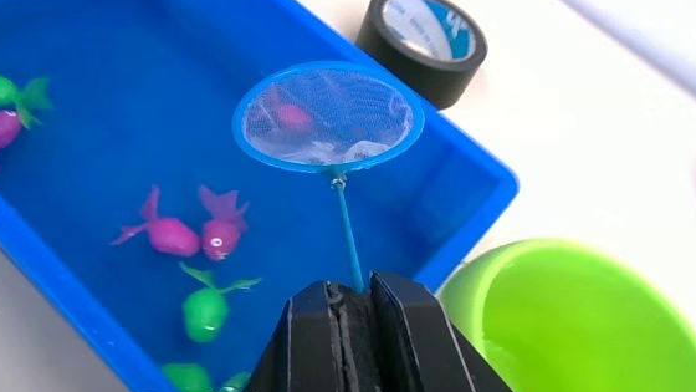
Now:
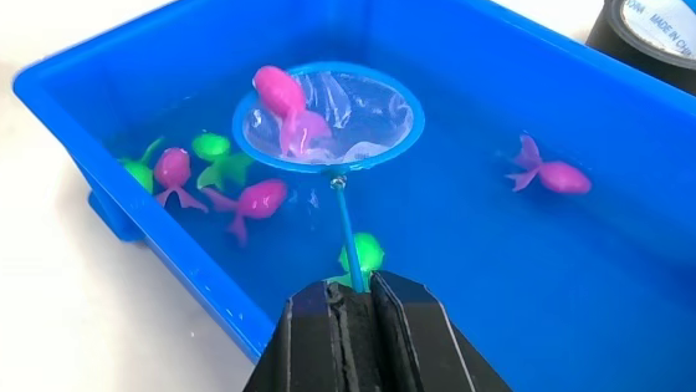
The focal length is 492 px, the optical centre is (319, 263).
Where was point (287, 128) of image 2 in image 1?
moved
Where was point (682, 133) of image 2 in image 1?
hidden
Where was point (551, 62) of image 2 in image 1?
[309, 30]
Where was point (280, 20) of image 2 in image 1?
out of view
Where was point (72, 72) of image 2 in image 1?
out of view
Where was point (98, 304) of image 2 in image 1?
out of view
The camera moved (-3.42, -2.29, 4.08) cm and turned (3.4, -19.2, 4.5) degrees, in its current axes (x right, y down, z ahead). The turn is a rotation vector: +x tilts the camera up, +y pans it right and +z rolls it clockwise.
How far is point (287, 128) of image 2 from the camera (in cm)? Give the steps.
Match in image 1: it moved, so can't triangulate
Estimated depth ≈ 19.4 cm
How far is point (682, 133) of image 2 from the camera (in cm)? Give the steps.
Match in image 1: hidden, so can't triangulate
Estimated depth ≈ 21.3 cm
